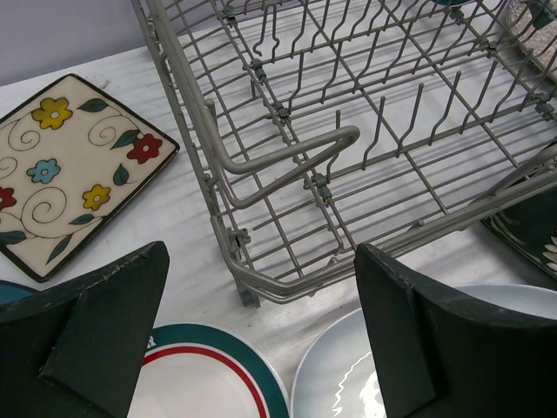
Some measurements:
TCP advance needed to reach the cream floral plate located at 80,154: 9.1 in
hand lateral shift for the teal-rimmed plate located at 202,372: 2.3 in to the left
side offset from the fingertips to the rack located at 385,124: 5.8 in to the right
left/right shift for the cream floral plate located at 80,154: 9.0 in to the left
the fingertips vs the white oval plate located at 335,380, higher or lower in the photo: higher
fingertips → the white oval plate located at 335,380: 8.5 in
